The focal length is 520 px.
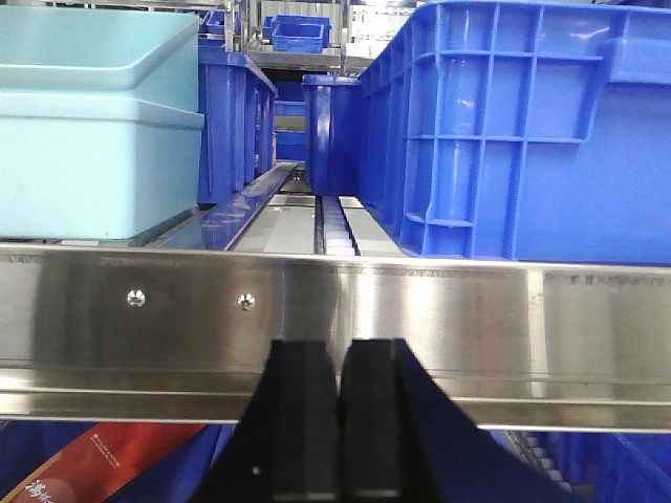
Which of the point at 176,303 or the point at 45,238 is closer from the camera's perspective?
the point at 176,303

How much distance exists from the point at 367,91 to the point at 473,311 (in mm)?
418

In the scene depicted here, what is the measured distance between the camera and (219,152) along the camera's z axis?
1.939 feet

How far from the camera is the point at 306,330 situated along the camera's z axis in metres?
0.272

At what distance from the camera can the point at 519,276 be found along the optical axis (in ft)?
0.901

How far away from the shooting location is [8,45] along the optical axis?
526 millimetres

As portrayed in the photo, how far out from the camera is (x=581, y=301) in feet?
0.913

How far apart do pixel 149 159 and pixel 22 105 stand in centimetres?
8.7

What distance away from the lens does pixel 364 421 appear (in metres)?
0.088

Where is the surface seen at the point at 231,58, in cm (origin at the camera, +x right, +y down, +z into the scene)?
(-11.5, -19.4, 57.3)

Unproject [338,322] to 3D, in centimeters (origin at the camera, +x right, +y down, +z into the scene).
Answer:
(0.1, 4.6, 27.2)

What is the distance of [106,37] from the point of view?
21.62 inches

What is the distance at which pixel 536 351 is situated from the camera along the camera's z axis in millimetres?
276

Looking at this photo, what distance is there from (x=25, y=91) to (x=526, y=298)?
33.0cm

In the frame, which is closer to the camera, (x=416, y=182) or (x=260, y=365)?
(x=260, y=365)

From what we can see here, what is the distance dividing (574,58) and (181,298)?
259mm

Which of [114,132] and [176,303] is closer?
[176,303]

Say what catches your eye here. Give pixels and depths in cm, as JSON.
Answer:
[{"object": "steel beam", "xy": [440, 314], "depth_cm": 27.4}, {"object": "big blue bin", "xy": [503, 126], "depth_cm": 32.0}]
